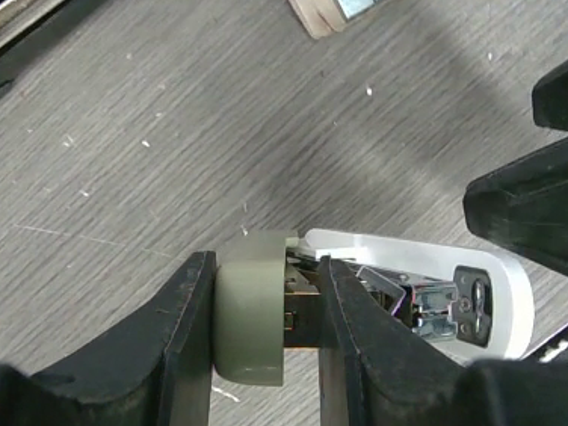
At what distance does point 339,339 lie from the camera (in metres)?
0.091

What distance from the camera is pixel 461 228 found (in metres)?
0.246

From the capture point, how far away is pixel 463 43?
9.27 inches

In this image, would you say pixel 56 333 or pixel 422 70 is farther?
pixel 56 333

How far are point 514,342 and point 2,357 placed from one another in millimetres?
221

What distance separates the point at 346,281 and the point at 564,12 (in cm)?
17.3

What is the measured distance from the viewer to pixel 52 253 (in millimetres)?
257

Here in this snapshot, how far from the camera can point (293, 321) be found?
0.132 meters

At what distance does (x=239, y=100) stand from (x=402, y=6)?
2.96 inches

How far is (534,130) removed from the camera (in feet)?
0.782

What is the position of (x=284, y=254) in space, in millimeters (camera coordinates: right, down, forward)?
(0, 10, 139)

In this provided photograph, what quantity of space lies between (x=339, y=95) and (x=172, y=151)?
0.073 metres

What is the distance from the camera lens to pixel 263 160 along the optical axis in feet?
0.808

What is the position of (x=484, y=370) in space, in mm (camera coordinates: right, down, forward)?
(13, 10, 39)

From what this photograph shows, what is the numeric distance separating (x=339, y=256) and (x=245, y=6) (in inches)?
4.37

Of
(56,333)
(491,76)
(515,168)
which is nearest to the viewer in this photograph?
(515,168)

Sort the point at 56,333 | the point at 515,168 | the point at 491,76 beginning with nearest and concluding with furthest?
the point at 515,168 < the point at 491,76 < the point at 56,333

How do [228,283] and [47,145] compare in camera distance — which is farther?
[47,145]

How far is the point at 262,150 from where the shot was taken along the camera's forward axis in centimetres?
24.6

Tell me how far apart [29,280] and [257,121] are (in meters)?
0.123

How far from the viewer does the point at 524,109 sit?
23.8 cm

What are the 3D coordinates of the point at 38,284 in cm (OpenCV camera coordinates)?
(-10.8, 3.2, 25.9)
